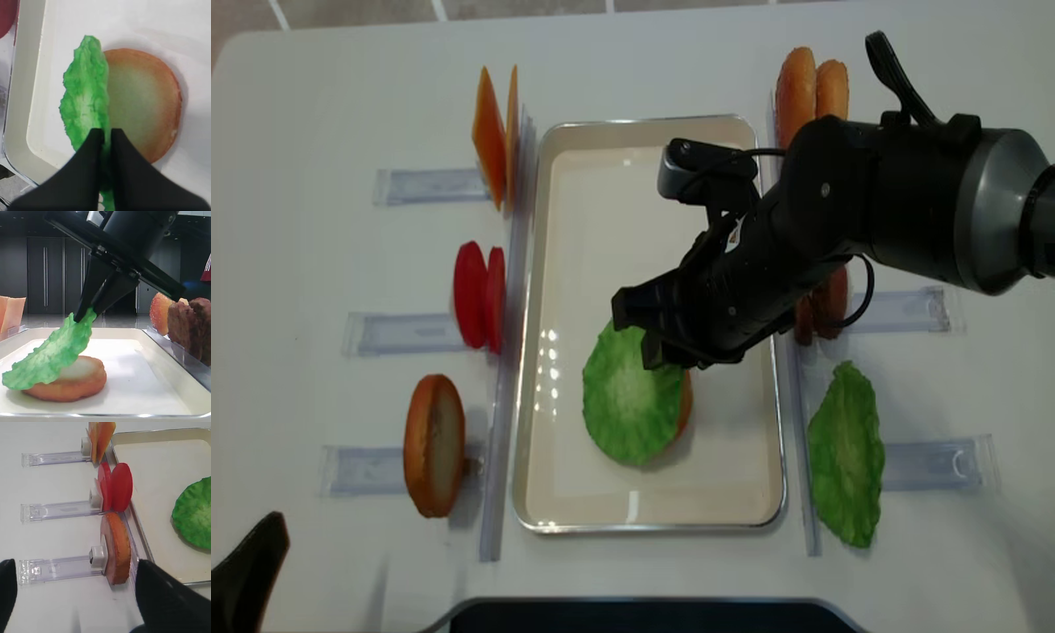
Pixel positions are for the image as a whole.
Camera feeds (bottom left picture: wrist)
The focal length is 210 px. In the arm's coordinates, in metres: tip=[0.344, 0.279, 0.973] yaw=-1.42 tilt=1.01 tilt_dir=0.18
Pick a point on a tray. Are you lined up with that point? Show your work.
Tray: pixel (162, 479)
Spot straight below the gripper: (81, 631)
Error right in the image ≈ 0.171 m
Error up in the image ≈ 0.270 m
Image right, in the arm's axes = (cos(yaw), sin(yaw)) = (cos(-1.42), sin(-1.42)) = (0.150, -0.989)
Image up, in the arm's axes = (-sin(yaw), cos(yaw)) = (0.989, 0.150)
Move = error right × image right + error up × image up = 0.171 × (0.150, -0.989) + 0.270 × (0.989, 0.150) = (0.293, -0.129) m
Target = tip + move = (0.344, 0.279) + (0.293, -0.129) = (0.637, 0.150) m
Length of the move = √(0.293² + (-0.129)²) = 0.320 m
Lined up (within 0.02 m)? 0.320 ≥ 0.02, so no
